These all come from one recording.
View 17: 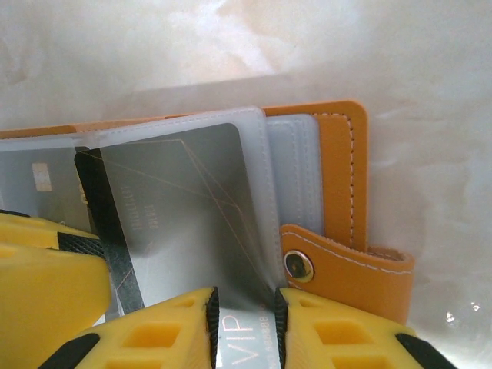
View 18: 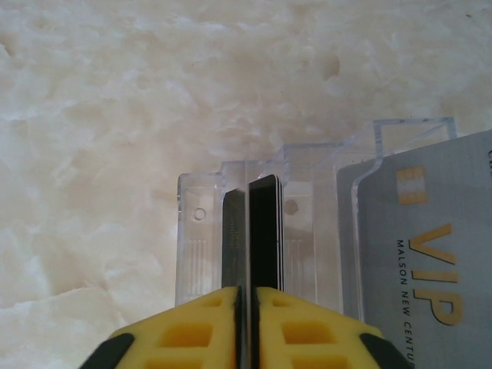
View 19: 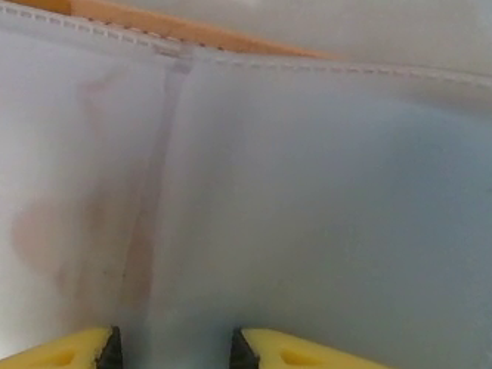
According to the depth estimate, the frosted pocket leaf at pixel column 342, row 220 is 7.8cm from the camera.
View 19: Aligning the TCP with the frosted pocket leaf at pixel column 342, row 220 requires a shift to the right.
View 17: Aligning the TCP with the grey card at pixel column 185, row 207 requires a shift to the left.
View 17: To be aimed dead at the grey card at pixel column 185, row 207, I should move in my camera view up.
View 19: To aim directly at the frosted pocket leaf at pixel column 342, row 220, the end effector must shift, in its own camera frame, up.
